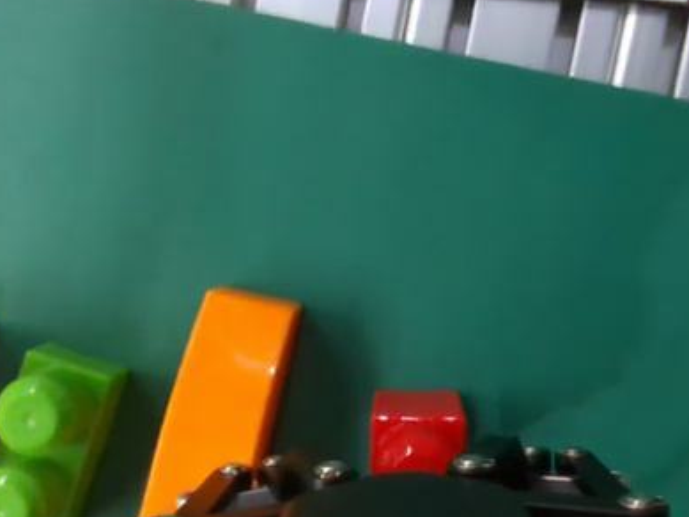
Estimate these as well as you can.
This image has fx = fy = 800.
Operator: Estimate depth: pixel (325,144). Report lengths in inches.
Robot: About 11.7 in
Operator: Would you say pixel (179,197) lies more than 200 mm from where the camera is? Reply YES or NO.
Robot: YES
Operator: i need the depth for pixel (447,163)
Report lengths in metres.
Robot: About 0.293 m
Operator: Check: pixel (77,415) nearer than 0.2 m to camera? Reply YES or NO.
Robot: NO
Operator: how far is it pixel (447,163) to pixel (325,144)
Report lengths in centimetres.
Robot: About 4.6 cm
